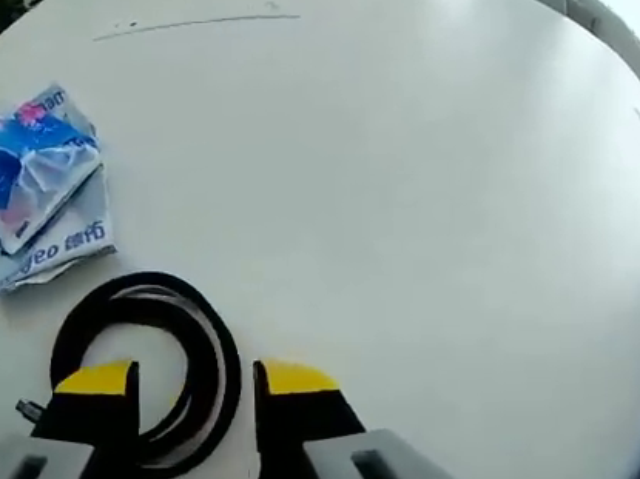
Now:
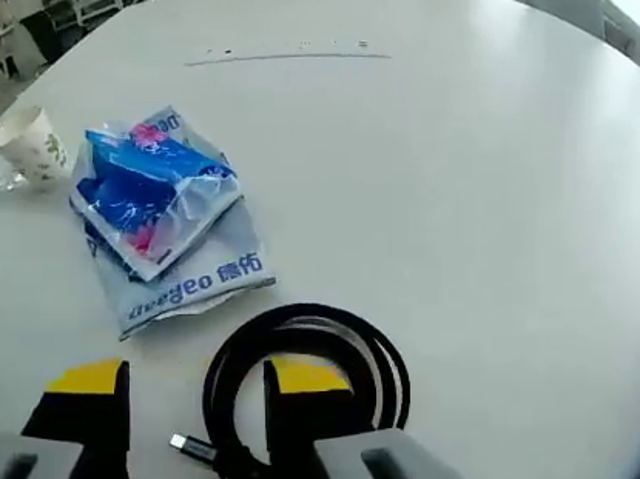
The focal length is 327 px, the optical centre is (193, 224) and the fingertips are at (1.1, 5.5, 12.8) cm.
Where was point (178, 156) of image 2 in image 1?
[52, 131]
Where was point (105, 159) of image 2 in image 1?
out of view
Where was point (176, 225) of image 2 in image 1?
[32, 198]
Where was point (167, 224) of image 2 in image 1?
[20, 197]
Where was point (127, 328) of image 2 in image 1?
out of view
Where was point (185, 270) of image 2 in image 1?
[43, 241]
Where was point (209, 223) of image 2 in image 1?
[67, 195]
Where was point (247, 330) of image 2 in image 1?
[91, 299]
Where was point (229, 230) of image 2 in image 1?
[84, 200]
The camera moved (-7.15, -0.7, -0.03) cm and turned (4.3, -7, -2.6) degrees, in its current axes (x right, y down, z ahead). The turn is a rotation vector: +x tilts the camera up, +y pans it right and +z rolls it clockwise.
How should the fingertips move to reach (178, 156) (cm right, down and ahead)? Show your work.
In image 1: (52, 131)
Lens distortion: too large to triangulate
Estimated depth ≈ 25.4 cm
Right of the camera = (x - centre x) × depth / focal length = (178 - 193) × 25.4 / 327 = -1.2 cm
Down from the camera = (y - centre y) × depth / focal length = (156 - 224) × 25.4 / 327 = -5.3 cm
Offset = (right, down, depth) - fingertips = (-1.2, -5.3, 25.4) - (1.1, 5.5, 12.8) = (-2.3, -10.8, 12.6) cm
Is that point where the fingertips would close? no
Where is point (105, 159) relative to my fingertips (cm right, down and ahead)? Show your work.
In image 1: out of view, so can't triangulate
Estimated depth ≈ 25.6 cm
Right of the camera ≈ -7.2 cm
Down from the camera ≈ -5.3 cm
Offset = (right, down, depth) - fingertips = (-7.2, -5.3, 25.6) - (1.1, 5.5, 12.8) = (-8.3, -10.8, 12.8) cm
Is that point where the fingertips would close? no
